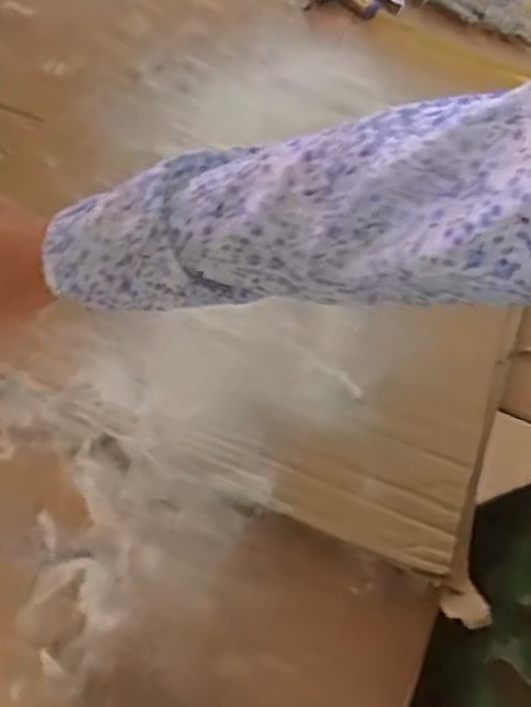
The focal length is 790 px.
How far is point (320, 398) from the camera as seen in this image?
552mm

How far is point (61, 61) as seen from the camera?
0.622 m

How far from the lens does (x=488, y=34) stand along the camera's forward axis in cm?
72.7

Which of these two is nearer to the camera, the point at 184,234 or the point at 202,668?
the point at 184,234

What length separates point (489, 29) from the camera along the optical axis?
727mm

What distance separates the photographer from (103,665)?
0.493 m

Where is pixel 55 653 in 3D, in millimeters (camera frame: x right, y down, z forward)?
(-129, 182, 494)

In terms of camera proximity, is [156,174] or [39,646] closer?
[156,174]

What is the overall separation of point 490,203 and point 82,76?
41.6 centimetres

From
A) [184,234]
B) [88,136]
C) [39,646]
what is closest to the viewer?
[184,234]

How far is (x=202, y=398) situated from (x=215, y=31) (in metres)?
0.348

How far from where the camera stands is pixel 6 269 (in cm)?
46.1

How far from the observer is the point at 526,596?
1.812 feet

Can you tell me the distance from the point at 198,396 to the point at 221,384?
1.8 centimetres

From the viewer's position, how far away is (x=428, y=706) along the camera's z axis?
0.606m

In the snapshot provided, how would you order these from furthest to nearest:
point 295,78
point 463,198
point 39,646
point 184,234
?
point 295,78 > point 39,646 > point 184,234 > point 463,198

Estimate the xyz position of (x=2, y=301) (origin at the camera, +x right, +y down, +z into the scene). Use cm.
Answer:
(-15.9, -3.2, 46.4)

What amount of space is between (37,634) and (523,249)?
1.216 feet

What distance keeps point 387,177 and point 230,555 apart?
0.287 meters

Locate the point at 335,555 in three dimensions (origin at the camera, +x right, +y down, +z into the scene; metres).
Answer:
(0.045, 0.132, 0.546)

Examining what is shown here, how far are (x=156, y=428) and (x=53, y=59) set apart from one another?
0.326 m

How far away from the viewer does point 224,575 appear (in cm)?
53.0

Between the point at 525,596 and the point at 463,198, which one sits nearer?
the point at 463,198
